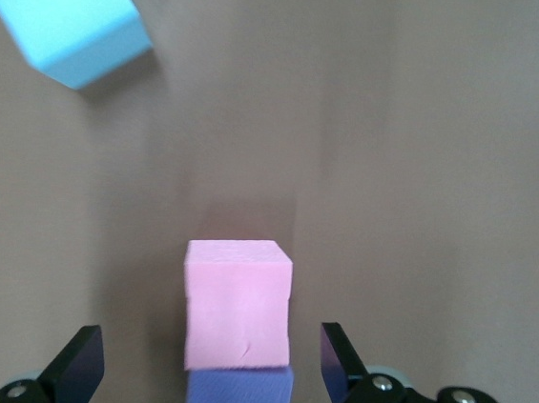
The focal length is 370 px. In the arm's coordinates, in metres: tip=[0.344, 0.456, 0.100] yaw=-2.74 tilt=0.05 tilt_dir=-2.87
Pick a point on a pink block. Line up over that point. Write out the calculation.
Pink block: at (239, 299)
Spot straight below the gripper: (211, 294)
Error right in the image ≈ 0.016 m
Error up in the image ≈ -0.004 m
Image right, in the arm's axes = (cos(yaw), sin(yaw)) = (cos(-2.74), sin(-2.74)) = (-0.920, -0.391)
Image up, in the arm's axes = (-sin(yaw), cos(yaw)) = (0.391, -0.920)
Move = error right · image right + error up · image up = 0.016 · (-0.920, -0.391) + (-0.004) · (0.391, -0.920) = (-0.016, -0.003) m
New position = tip + move = (0.344, 0.456) + (-0.016, -0.003) = (0.328, 0.453) m
Distance to move = √((-0.016)² + (-0.003)²) = 0.016 m
Lined up before moving (within 0.02 m)? 0.016 < 0.02, so yes
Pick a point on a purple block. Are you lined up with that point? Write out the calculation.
Purple block: at (239, 401)
Spot straight below the gripper: (211, 294)
Error right in the image ≈ 0.015 m
Error up in the image ≈ -0.064 m
Image right, in the arm's axes = (cos(yaw), sin(yaw)) = (cos(-2.74), sin(-2.74)) = (-0.920, -0.391)
Image up, in the arm's axes = (-sin(yaw), cos(yaw)) = (0.391, -0.920)
Move = error right · image right + error up · image up = 0.015 · (-0.920, -0.391) + (-0.064) · (0.391, -0.920) = (-0.039, 0.053) m
New position = tip + move = (0.344, 0.456) + (-0.039, 0.053) = (0.305, 0.509) m
Distance to move = √((-0.039)² + 0.053²) = 0.066 m
Lined up (within 0.02 m)? 0.066 ≥ 0.02, so no
